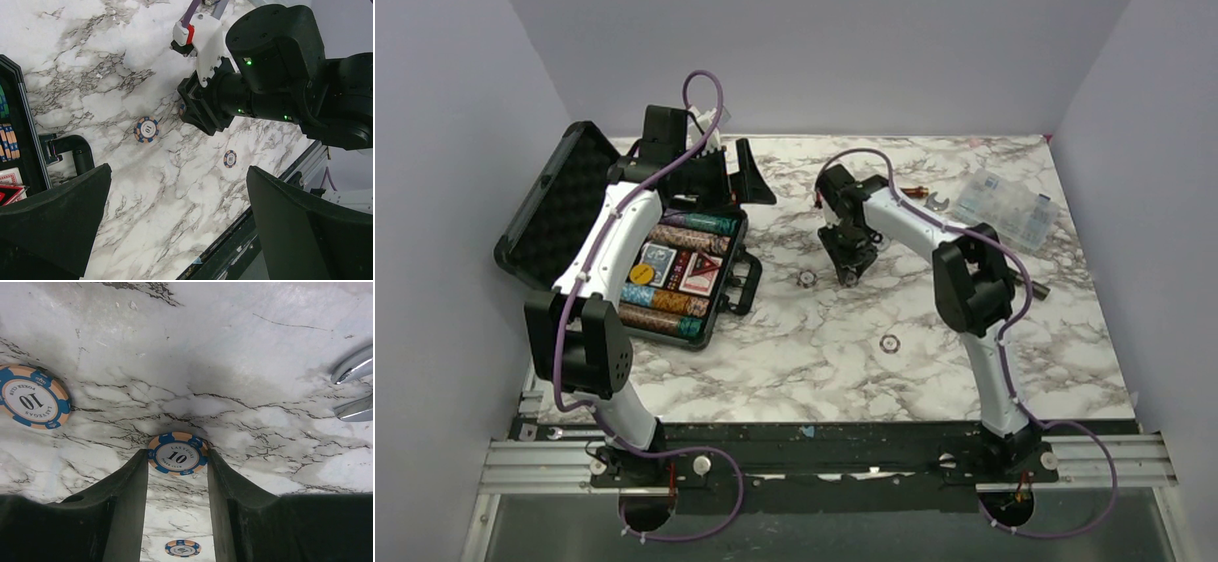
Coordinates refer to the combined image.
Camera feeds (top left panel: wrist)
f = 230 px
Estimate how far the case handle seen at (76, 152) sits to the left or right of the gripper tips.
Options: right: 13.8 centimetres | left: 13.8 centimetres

left: 13.8 centimetres

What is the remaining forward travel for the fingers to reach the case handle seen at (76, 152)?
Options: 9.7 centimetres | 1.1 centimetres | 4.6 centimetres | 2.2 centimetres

9.7 centimetres

